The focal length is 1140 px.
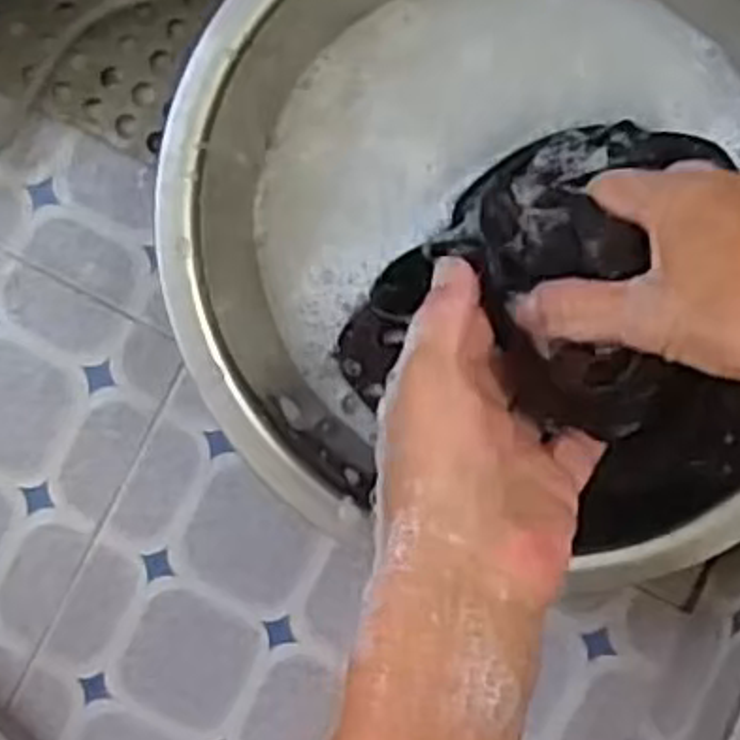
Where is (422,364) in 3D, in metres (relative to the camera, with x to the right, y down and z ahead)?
(0.018, -0.003, 0.399)

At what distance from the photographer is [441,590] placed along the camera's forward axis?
1.219 ft

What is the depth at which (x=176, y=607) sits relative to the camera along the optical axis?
0.622 metres

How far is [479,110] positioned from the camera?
0.568m

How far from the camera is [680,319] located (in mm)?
391

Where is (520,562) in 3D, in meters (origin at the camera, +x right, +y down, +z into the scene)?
(0.049, 0.062, 0.383)

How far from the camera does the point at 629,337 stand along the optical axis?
0.409 metres

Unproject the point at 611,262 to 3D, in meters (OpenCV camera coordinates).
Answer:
(0.089, -0.041, 0.424)

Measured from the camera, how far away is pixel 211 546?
2.028 feet

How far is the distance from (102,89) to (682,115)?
30.7 centimetres

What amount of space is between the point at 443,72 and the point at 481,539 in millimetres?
281

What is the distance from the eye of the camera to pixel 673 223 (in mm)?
411

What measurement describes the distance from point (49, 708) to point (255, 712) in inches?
4.46

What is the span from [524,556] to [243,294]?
0.226m

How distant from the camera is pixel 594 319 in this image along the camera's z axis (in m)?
0.417

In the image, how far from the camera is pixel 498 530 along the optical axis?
0.382m
